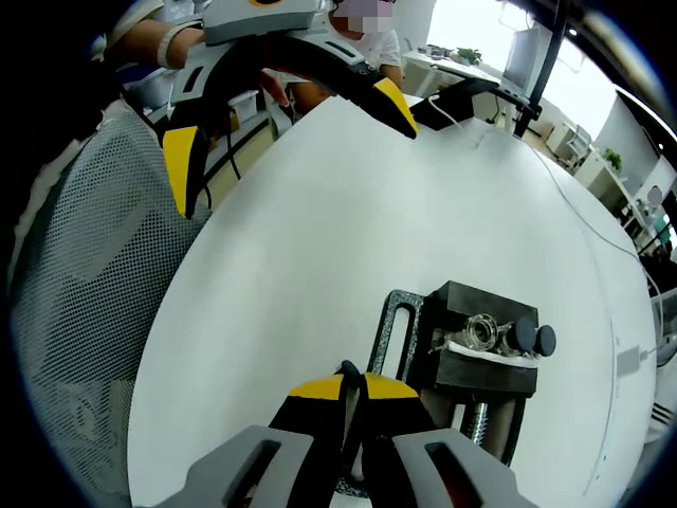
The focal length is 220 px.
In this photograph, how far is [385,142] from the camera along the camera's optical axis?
10.52 inches

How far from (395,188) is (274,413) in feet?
0.739

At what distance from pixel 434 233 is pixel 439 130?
0.809ft

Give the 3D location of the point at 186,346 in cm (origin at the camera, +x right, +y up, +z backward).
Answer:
(-12.5, -6.0, -13.2)

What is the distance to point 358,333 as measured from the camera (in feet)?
0.486

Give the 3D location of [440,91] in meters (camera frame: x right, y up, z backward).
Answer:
(0.145, 0.278, -0.249)

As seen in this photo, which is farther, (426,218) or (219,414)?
(426,218)

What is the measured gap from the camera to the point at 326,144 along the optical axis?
0.841 ft

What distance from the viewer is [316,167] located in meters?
0.230

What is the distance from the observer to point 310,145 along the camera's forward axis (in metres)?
0.253

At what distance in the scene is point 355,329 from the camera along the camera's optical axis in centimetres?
14.9

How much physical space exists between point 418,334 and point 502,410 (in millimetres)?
84

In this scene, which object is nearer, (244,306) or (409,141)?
(244,306)

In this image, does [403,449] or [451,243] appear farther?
[451,243]

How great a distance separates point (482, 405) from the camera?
0.303 ft

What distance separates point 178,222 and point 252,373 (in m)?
0.167

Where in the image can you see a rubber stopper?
(349, 370)

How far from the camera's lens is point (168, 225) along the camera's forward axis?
6.69 inches
